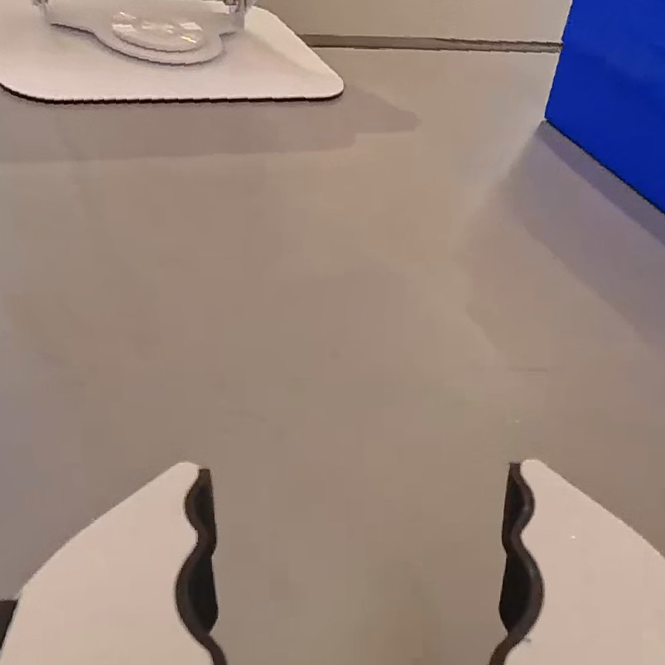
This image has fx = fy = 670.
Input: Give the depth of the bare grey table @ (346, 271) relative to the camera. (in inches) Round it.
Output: 14 in
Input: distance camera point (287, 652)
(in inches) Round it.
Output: 7 in
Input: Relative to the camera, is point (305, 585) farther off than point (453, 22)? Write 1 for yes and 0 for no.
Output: 0
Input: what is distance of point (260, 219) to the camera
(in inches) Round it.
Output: 15 in
